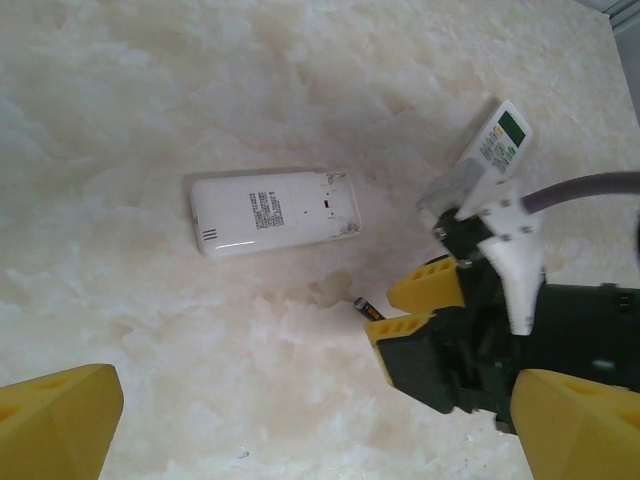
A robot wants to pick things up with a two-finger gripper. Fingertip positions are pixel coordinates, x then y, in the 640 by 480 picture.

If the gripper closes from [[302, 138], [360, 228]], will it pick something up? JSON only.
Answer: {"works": false, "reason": "slips"}

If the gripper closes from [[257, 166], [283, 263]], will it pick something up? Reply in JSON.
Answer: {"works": true}

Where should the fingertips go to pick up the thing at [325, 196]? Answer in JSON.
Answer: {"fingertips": [[270, 165], [292, 262]]}

